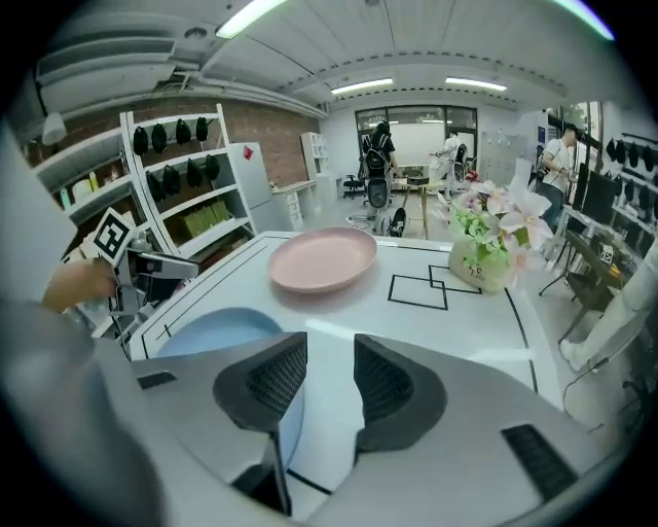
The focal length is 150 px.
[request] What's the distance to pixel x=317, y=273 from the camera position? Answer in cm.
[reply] 33.1 cm
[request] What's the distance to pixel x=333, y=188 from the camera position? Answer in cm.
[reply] 397.7 cm
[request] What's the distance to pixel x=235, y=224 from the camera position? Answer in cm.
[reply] 164.9 cm
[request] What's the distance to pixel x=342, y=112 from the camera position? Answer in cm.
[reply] 365.9 cm
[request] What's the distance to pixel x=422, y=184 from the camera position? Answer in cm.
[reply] 146.5 cm
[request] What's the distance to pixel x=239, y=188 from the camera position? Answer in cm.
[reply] 158.6 cm
